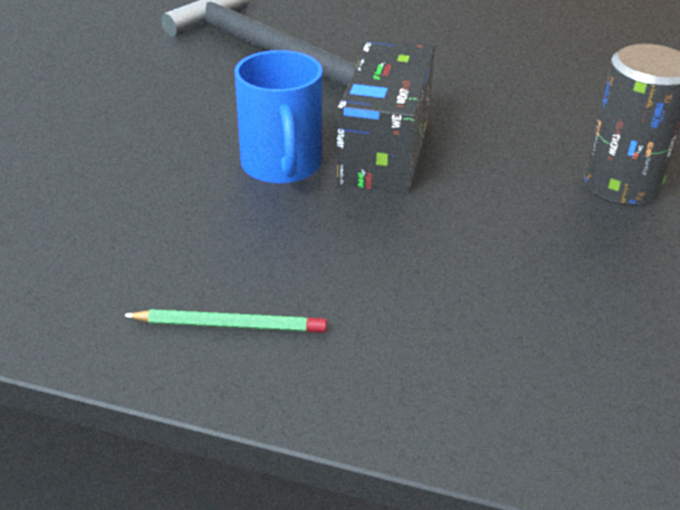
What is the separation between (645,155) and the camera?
2.309 ft

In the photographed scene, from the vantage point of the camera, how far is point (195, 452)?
0.56m

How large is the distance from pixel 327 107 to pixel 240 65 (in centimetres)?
14.7

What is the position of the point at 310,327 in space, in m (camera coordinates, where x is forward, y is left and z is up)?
(0.609, 0.021, -0.051)

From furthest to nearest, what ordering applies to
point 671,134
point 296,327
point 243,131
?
point 243,131
point 671,134
point 296,327

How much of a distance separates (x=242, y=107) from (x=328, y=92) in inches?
7.05

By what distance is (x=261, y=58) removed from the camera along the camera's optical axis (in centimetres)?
75.5

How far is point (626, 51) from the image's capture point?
27.41 inches

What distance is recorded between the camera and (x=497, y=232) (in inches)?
27.89

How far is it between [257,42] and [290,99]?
26.8 centimetres

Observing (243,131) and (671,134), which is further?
(243,131)

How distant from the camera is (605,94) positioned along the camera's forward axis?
2.317 feet

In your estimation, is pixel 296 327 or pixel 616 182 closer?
pixel 296 327

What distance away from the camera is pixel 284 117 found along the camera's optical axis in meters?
0.69

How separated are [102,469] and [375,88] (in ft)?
2.78

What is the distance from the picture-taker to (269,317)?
61.3cm

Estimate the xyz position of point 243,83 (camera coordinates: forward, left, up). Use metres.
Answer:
(0.711, 0.080, 0.142)
